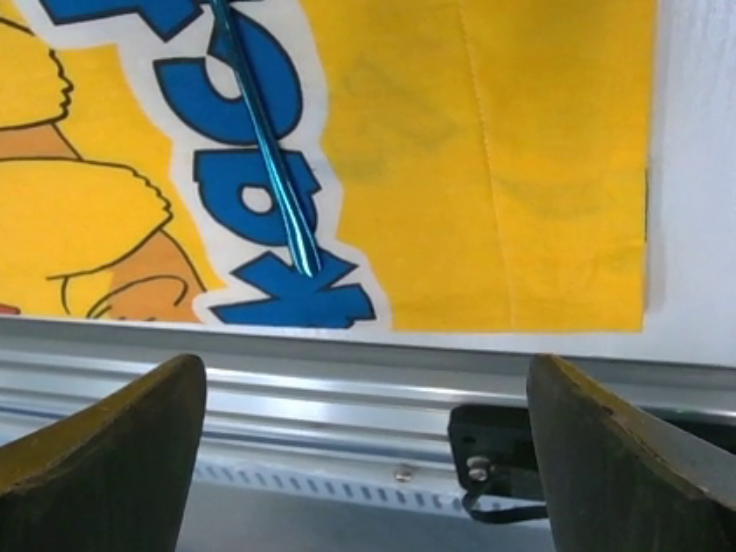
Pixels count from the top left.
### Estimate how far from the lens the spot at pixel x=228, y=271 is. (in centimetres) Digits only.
27.0

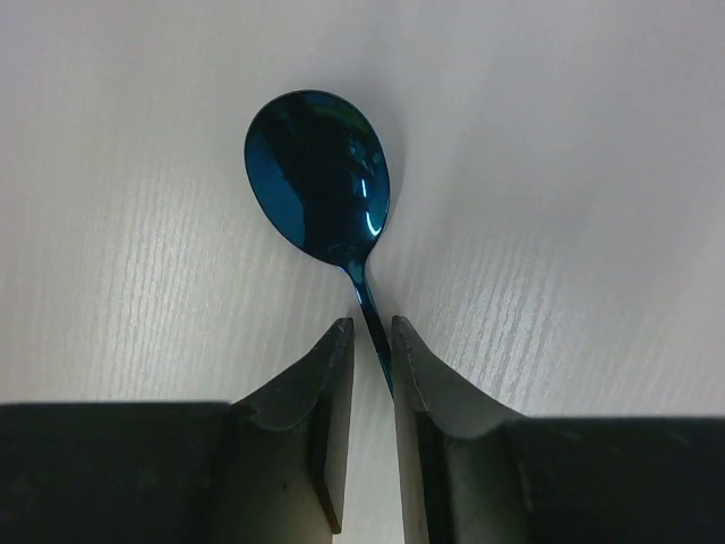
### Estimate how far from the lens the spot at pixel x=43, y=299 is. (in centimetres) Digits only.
14.9

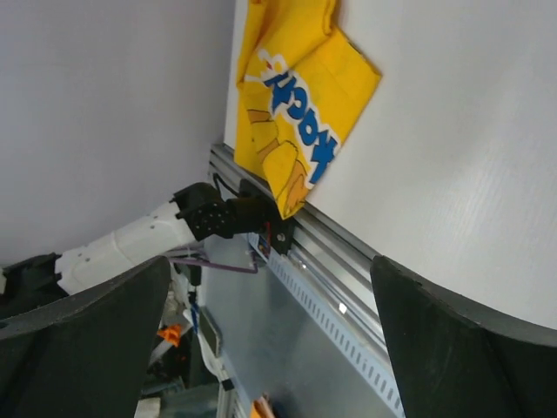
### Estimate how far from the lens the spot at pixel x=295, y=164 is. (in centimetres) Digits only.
50.1

